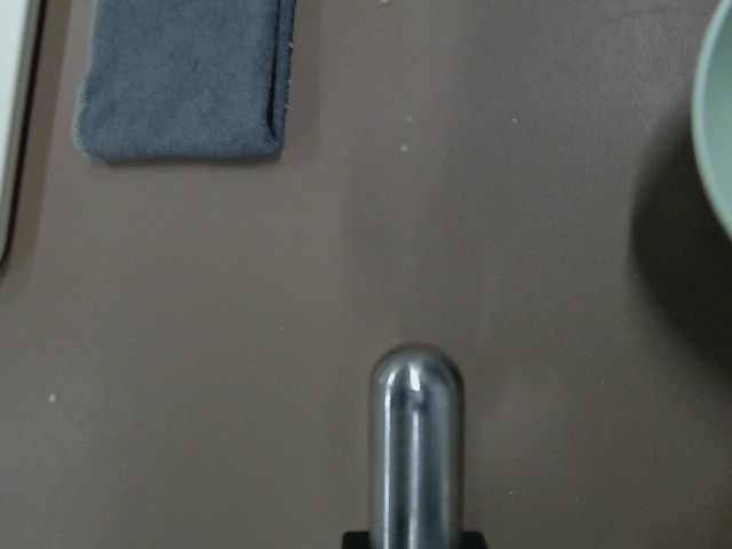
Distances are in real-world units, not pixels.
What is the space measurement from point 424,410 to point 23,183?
0.972 feet

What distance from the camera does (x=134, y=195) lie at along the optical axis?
0.286 meters

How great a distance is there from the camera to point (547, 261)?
0.209 meters

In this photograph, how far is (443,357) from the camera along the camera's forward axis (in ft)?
0.518

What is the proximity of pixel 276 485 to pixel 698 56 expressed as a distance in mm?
251

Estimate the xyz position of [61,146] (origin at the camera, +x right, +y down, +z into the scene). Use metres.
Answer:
(-0.178, -0.073, 0.307)

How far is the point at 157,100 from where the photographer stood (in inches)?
10.49

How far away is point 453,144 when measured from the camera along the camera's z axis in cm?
22.3

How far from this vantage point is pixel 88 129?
27.8 cm

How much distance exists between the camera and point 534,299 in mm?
210

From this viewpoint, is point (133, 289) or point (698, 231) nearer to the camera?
point (698, 231)

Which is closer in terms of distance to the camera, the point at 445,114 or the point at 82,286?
the point at 445,114

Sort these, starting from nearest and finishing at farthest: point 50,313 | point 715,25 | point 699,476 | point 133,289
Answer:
point 715,25
point 699,476
point 133,289
point 50,313

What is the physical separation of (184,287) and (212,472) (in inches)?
3.73

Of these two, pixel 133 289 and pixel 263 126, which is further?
pixel 133 289

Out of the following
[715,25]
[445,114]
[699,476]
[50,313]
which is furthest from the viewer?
[50,313]

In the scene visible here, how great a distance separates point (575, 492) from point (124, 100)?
0.914 ft

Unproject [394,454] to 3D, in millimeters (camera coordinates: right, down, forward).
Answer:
(7, 50, 146)

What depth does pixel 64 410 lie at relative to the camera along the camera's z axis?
0.304 metres

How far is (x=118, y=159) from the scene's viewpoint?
0.952 ft

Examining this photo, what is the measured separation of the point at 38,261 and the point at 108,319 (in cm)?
6.4

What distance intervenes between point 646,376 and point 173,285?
22.2 centimetres

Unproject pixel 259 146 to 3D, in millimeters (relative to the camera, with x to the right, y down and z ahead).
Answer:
(-50, -59, 246)
